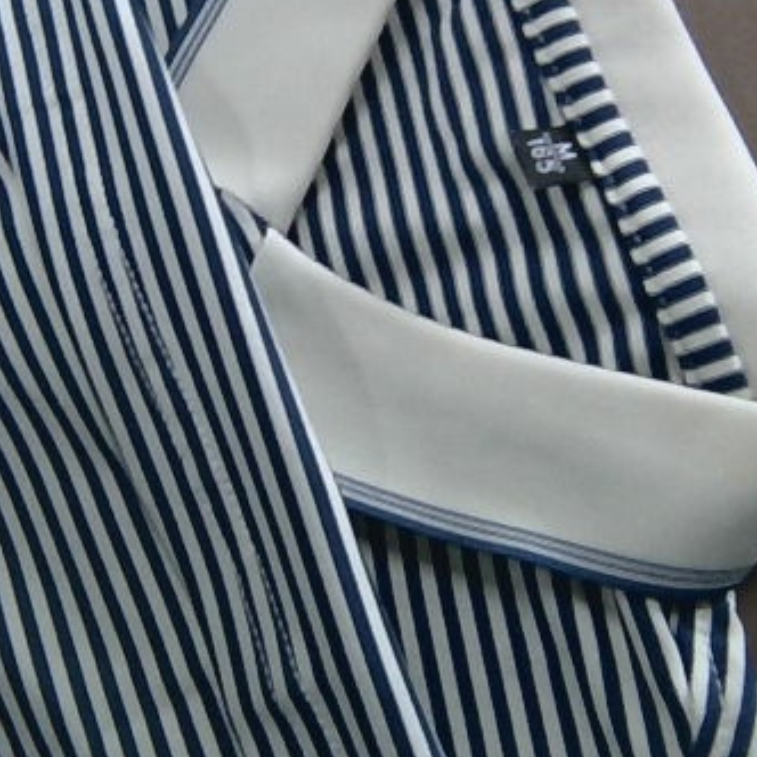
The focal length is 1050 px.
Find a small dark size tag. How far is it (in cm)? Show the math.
Pixel: (550, 156)
Endpoints: (521, 161), (584, 152)
Size in the image = sqrt((584 - 521)^2 + (161 - 152)^2) = 64 px
True size ≈ 1.3 cm
Depth = focal length * true size / size in the image = 1050 * 1.3 / 64 = 21.3 cm
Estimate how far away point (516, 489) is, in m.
0.210
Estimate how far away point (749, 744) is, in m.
0.190
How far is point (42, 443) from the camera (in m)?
0.241
